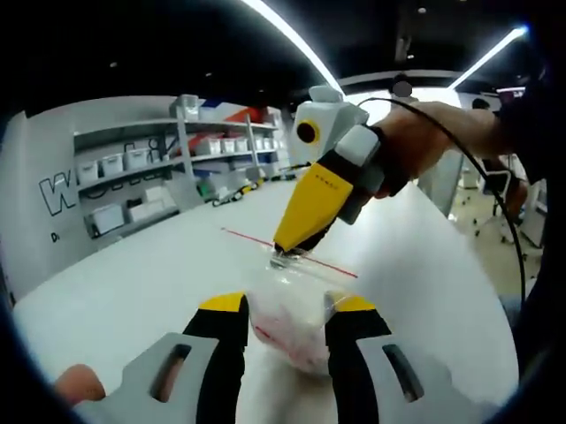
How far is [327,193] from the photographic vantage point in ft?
0.322

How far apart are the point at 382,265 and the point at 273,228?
0.280 metres

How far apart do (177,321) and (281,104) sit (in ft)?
17.599

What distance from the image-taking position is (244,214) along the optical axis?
65.6 cm

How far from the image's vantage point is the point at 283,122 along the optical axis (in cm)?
456.8

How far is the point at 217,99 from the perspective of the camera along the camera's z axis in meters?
3.096

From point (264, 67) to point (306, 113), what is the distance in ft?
13.038

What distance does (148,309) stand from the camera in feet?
0.619

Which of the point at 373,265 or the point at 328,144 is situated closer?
the point at 328,144

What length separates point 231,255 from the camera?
33.7cm

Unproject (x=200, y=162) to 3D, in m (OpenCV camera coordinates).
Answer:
(-1.450, -0.832, 2.808)

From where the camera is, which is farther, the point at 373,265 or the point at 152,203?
the point at 152,203

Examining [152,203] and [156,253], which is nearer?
[156,253]

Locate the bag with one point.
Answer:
(287, 322)

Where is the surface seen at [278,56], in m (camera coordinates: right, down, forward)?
(-0.170, -2.942, 2.588)

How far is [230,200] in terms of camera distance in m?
1.009

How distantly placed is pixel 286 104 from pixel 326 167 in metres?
5.344

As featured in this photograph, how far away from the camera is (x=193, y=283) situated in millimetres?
257
